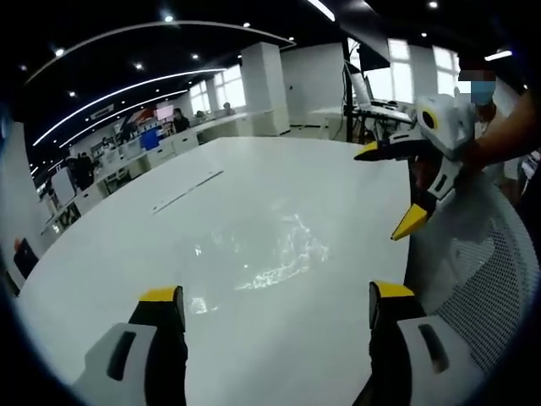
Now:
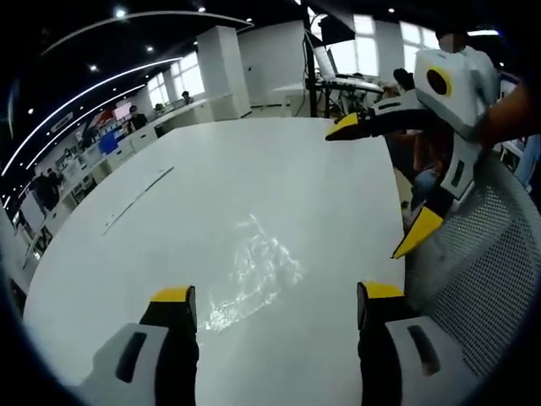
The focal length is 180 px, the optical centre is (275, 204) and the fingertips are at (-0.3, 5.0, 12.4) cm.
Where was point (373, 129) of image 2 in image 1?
[388, 154]
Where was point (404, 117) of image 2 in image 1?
[412, 144]
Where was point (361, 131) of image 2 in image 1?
[379, 155]
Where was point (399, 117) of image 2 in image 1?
[407, 146]
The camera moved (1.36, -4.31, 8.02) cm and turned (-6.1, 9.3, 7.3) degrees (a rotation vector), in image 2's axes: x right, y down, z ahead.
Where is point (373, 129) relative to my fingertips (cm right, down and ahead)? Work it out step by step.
Same point in image 1: (388, 154)
Lens distortion: too large to triangulate
Estimated depth ≈ 17.2 cm
Right of the camera ≈ 11.2 cm
Down from the camera ≈ -8.6 cm
From the fingertips = (right, down, depth) − fingertips = (11.2, -8.6, 17.2) − (-0.3, 5.0, 12.4) = (11.5, -13.6, 4.8) cm
Between the fingers? no
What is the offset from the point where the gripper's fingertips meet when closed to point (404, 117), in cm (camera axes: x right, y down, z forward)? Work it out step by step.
Same point in image 1: (412, 144)
Lens distortion: too large to triangulate
Estimated depth ≈ 13.7 cm
Right of the camera ≈ 13.6 cm
Down from the camera ≈ -9.1 cm
From the fingertips = (right, down, depth) − fingertips = (13.6, -9.1, 13.7) − (-0.3, 5.0, 12.4) = (13.9, -14.1, 1.3) cm
Between the fingers? no
